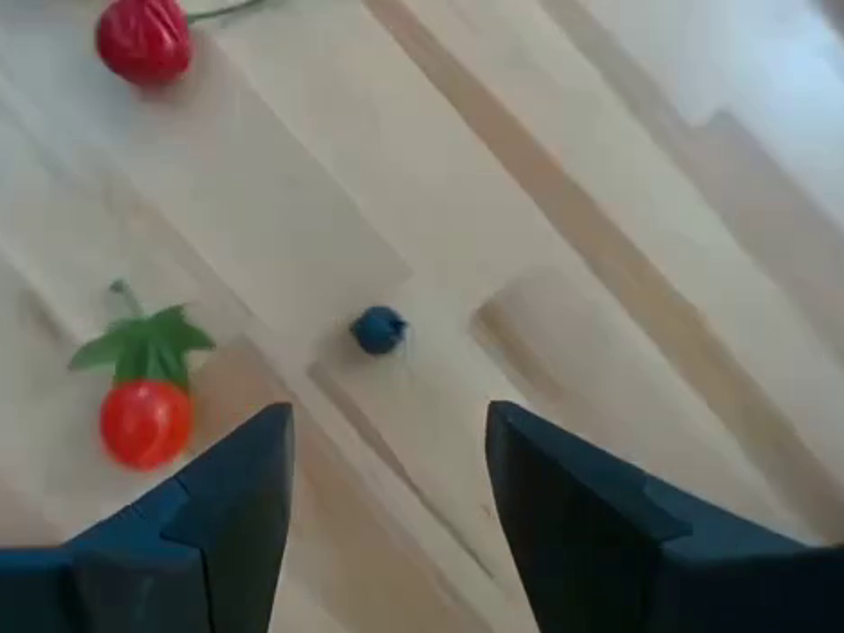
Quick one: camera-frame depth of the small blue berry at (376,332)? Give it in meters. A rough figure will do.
0.18 meters.
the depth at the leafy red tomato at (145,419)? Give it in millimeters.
158 millimeters.
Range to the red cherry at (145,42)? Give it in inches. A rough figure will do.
6 inches.
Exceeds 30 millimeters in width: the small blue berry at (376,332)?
No.
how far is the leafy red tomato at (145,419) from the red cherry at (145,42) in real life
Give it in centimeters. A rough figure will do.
10 centimeters.
